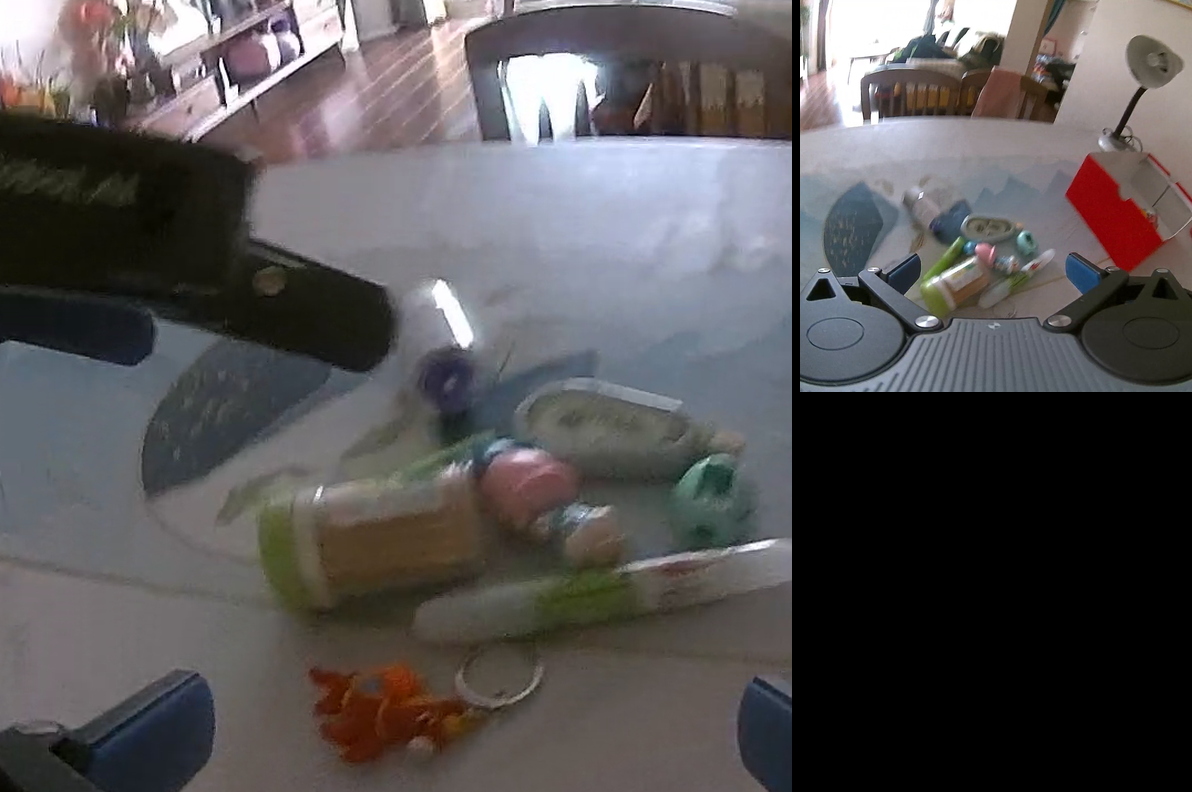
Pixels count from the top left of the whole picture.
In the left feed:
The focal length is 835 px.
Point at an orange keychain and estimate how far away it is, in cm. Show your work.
Location: (388, 714)
Edges: (392, 665), (394, 753)
Apparent size = sqrt((394 - 392)^2 + (753 - 665)^2) = 88 px
True size ≈ 2.9 cm
Distance = focal length * true size / apparent size = 835 * 2.9 / 88 = 27.5 cm
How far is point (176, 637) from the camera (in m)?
0.310
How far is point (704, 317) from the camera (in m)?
0.408
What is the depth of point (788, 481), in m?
0.315
